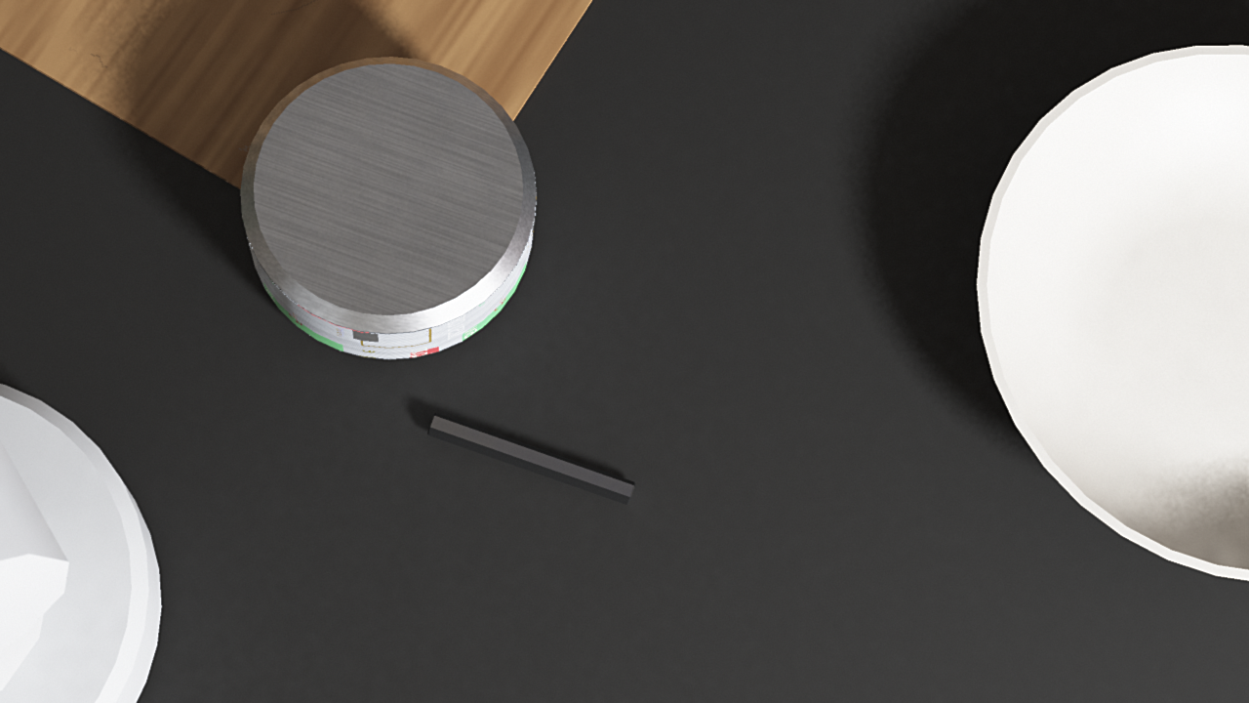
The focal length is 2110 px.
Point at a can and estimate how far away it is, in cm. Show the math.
Location: (388, 207)
Edges: (354, 60), (428, 354)
Size in pixels = √((428 − 354)² + (354 − 60)²) = 303 px
Actual size ≈ 8.8 cm
Depth = focal length × actual size / size in pixels = 2110 × 8.8 / 303 = 61.3 cm
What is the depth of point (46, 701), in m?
0.558
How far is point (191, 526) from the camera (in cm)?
61.0
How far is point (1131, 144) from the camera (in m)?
0.654
